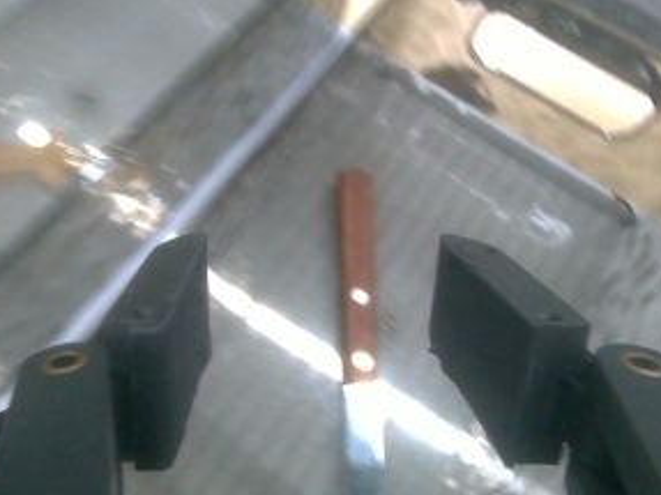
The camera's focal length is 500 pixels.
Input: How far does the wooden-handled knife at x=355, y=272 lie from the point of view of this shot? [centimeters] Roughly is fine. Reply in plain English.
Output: The wooden-handled knife at x=355, y=272 has a depth from the camera of 22 centimeters.
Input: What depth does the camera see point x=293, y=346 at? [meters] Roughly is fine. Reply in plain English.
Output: From the viewpoint of this photo, point x=293, y=346 is 0.22 meters away.
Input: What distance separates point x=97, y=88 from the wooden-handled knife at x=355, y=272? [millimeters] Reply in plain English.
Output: Between point x=97, y=88 and the wooden-handled knife at x=355, y=272, the distance is 163 millimeters.
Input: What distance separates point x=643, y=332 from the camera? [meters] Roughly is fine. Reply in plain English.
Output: Point x=643, y=332 has a depth from the camera of 0.20 meters.
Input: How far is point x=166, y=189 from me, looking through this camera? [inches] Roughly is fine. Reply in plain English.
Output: In this image, the depth of point x=166, y=189 is roughly 8 inches.
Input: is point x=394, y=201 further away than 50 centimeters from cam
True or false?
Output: false
